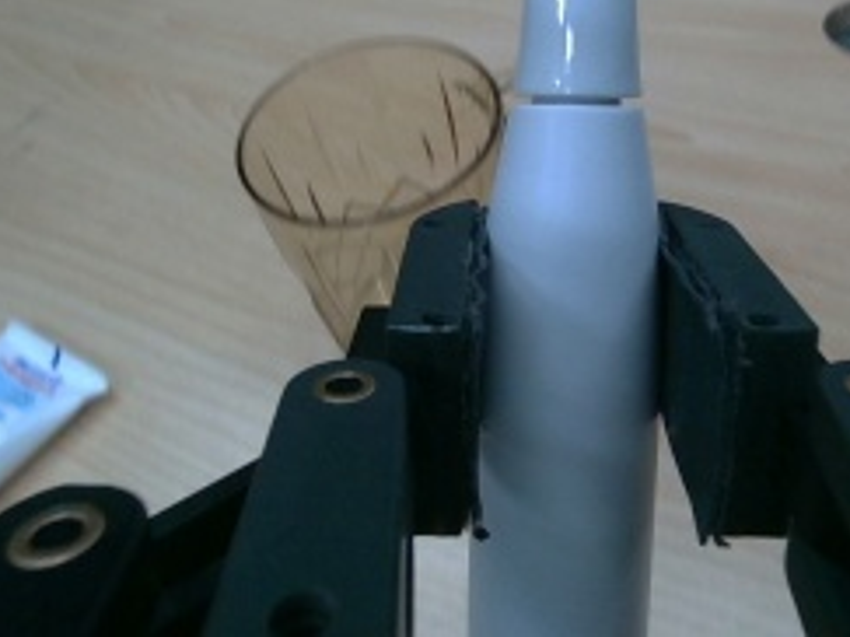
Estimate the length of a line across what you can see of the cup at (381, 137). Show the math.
True size ≈ 7.8 cm
Edge pixels: (281, 246), (459, 54)
Size in the image = √((459 − 281)² + (246 − 54)²) = 262 px
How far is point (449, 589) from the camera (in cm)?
22.6
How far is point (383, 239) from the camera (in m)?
0.203
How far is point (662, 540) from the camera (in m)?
0.227
